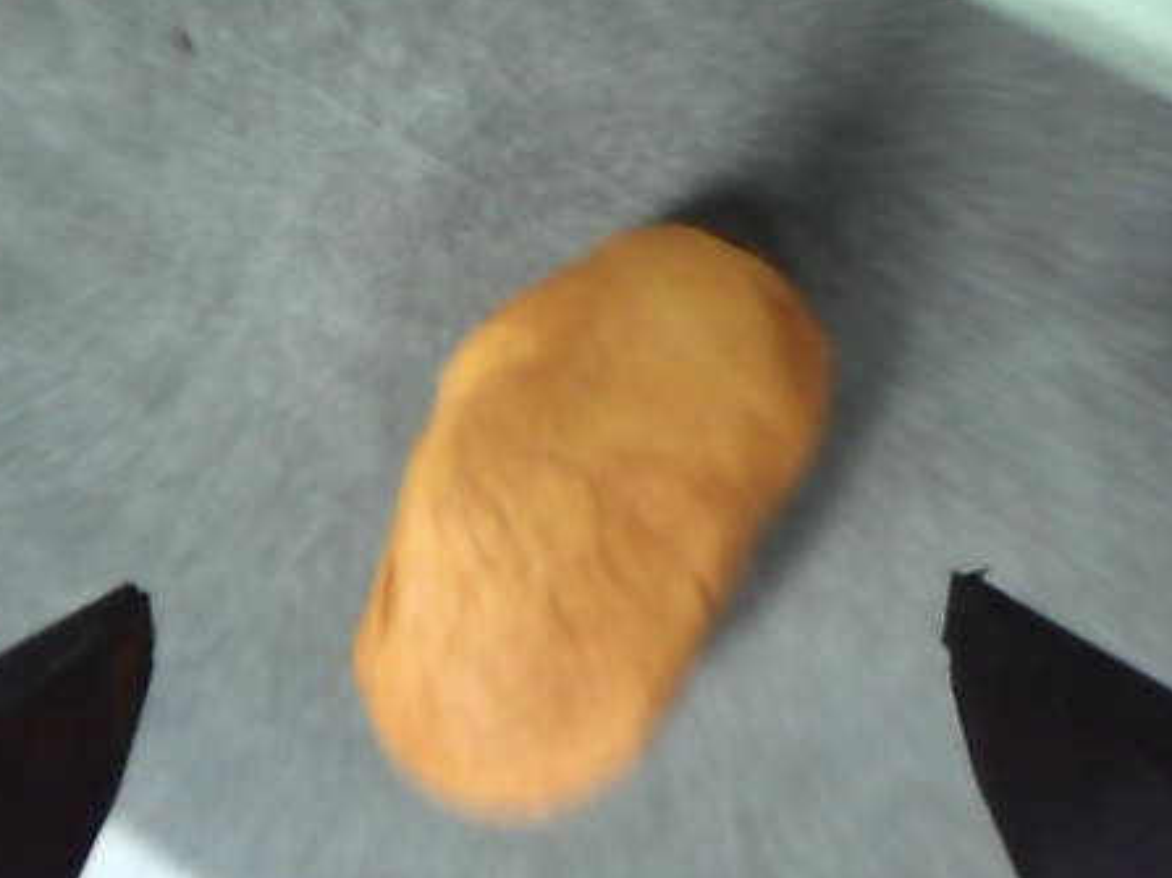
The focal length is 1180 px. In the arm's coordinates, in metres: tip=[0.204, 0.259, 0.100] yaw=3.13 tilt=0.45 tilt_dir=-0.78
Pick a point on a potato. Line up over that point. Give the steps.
Potato: pixel (593, 512)
Going straight down, the gripper lands at: (634, 549)
Gap right in the picture ≈ -0.006 m
Gap up in the picture ≈ 0.004 m
Picture right, in the arm's axes = (cos(yaw), sin(yaw)) = (cos(3.13), sin(3.13)) = (-1.000, 0.012)
Picture up, in the arm's axes = (-sin(yaw), cos(yaw)) = (-0.012, -1.000)
Move = gap right × picture right + gap up × picture up = -0.006 × (-1.000, 0.012) + 0.004 × (-0.012, -1.000) = (0.006, -0.004) m
Goal = tip + move = (0.204, 0.259) + (0.006, -0.004) = (0.210, 0.255) m
Length of the move = √(0.006² + (-0.004)²) = 0.007 m
Lined up before the move (within 0.02 m)? 0.007 < 0.02, so yes
